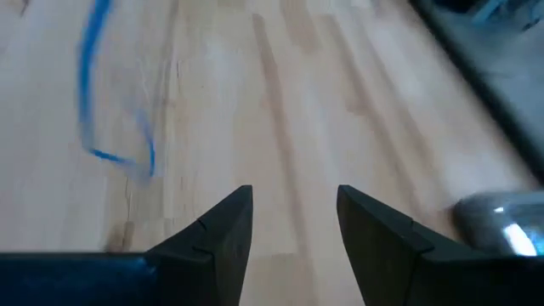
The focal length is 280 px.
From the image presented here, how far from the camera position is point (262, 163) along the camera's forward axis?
9.16 inches

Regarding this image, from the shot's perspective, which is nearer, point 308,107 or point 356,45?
point 308,107

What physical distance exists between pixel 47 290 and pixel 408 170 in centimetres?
29.4

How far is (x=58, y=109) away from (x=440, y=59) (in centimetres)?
48.6

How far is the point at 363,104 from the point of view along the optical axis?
31.1cm

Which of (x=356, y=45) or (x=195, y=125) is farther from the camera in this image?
(x=356, y=45)

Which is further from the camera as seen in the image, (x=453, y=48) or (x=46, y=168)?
(x=453, y=48)

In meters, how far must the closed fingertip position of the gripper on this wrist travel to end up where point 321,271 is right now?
0.116

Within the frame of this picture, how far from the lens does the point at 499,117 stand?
36.2 centimetres

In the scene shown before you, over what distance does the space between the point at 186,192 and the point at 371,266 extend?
154 mm

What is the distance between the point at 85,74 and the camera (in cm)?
23.1

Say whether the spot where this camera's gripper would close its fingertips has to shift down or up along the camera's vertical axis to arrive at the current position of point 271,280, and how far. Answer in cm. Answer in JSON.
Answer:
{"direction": "down", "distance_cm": 7.0}

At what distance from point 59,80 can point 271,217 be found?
0.670 ft

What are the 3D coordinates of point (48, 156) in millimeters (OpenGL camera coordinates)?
(-155, -4, -188)

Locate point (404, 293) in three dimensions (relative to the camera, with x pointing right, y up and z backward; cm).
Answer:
(3.1, -3.3, -6.3)

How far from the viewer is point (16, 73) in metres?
0.214

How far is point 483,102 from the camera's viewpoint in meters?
0.381

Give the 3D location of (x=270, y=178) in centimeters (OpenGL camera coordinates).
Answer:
(0.0, -2.3, -22.8)

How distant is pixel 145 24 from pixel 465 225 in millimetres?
368

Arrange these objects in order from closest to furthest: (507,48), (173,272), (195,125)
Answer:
(173,272)
(195,125)
(507,48)

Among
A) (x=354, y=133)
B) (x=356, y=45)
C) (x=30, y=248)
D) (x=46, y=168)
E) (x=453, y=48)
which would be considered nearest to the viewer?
(x=30, y=248)

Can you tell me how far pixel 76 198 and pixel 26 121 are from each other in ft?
0.241

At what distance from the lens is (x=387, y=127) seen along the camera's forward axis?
0.301 metres

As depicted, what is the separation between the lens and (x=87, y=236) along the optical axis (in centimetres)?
17.0

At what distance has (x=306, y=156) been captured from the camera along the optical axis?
0.250m

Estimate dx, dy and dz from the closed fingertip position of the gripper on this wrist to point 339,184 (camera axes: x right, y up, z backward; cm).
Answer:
(5.0, -1.1, -13.5)

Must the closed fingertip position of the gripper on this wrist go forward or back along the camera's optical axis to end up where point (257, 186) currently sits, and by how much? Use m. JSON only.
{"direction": "forward", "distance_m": 0.111}
